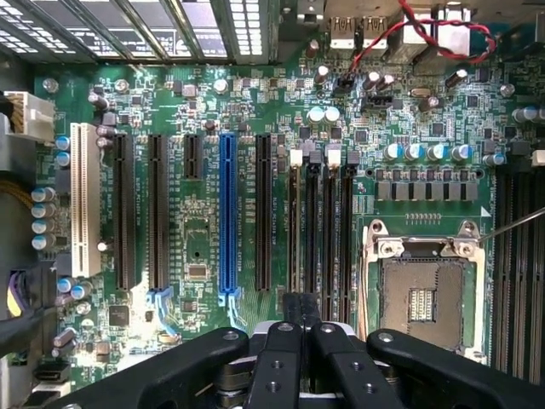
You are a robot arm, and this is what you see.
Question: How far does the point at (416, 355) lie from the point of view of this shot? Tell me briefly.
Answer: Somewhere near 3.6 inches.

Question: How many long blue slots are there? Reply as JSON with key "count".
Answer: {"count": 1}

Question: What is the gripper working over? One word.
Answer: Motherboard

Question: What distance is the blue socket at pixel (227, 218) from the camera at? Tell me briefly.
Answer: The depth is 7.7 inches.

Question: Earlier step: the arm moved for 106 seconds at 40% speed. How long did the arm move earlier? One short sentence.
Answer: The arm moved for 106 seconds.

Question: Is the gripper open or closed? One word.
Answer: Closed

